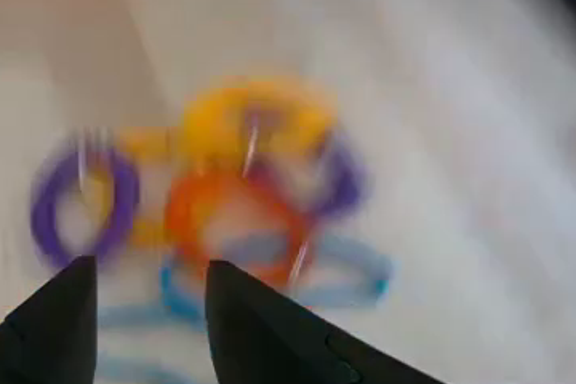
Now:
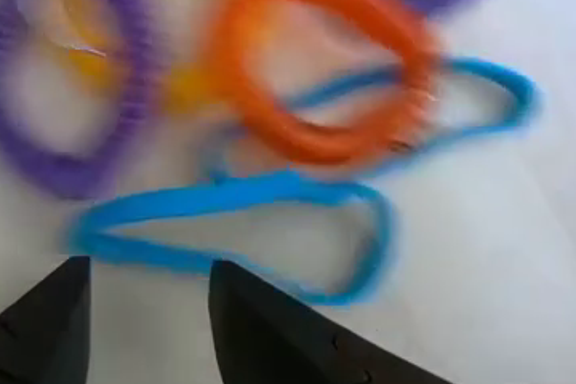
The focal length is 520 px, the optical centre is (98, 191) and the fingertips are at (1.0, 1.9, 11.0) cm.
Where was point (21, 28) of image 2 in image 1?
[68, 182]
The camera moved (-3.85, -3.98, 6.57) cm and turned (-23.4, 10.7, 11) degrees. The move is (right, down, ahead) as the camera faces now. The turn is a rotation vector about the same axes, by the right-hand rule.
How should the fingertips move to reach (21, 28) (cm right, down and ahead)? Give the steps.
Match in image 1: (68, 182)
Lens distortion: small
With the camera's turn undone = (68, 182) rotated by (23.4, -10.7, -11) degrees = (-64, -31)
Parallax in x = -64 - 21 = -85 px
Pixels from centre = -64 - 98 = -162 px
Depth = (focal length * move right - pixels from centre * move ahead) / parallax = (520 * (-3.85) - (-162) * 6.57) / (-85) = (-2002 - (-1064.34)) / (-85) = -937.66 / (-85) = 11.0 cm
Right of the camera = (x - centre x) * depth / focal length = (21 - 98) * 11.0 / 520 = -1.6 cm
Down from the camera = (y - centre y) * depth / focal length = (28 - 191) * 11.0 / 520 = -3.4 cm
Offset = (right, down, depth) - fingertips = (-1.6, -3.4, 11.0) - (1.0, 1.9, 11.0) = (-2.6, -5.3, 0.0) cm
Is that point where the fingertips would close? no
